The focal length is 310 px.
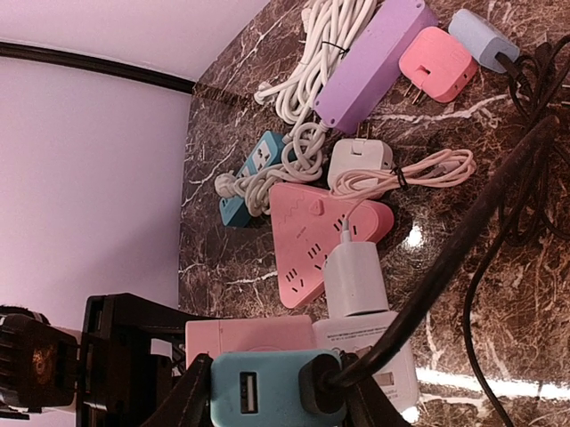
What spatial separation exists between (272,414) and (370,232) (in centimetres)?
19.2

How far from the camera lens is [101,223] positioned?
25.38 inches

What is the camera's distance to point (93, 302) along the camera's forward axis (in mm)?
160

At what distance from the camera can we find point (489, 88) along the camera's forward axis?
0.188 metres

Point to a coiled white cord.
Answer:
(324, 40)

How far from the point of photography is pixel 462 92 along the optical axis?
208 mm

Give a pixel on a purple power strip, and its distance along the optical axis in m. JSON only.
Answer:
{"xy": [371, 64], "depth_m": 0.253}

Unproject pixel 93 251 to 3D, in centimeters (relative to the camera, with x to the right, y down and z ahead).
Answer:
(-42.9, 8.6, 62.0)

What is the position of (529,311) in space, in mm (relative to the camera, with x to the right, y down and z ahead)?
(173, 67, 152)

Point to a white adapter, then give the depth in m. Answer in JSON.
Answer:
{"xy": [355, 283], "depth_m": 0.165}

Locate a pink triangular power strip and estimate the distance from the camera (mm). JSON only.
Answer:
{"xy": [312, 236], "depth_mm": 290}

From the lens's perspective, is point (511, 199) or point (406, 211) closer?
point (511, 199)

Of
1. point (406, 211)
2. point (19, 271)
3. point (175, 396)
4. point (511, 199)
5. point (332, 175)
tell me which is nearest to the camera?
point (175, 396)

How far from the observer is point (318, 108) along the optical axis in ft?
1.012

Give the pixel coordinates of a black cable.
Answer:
[445,255]

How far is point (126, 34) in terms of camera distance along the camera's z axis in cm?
58.7

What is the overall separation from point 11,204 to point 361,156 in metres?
0.732

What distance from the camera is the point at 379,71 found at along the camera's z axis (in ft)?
0.823

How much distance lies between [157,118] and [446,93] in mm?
752

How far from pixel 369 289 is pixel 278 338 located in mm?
61

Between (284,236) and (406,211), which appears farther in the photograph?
(284,236)

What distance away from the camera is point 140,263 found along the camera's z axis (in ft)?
2.239
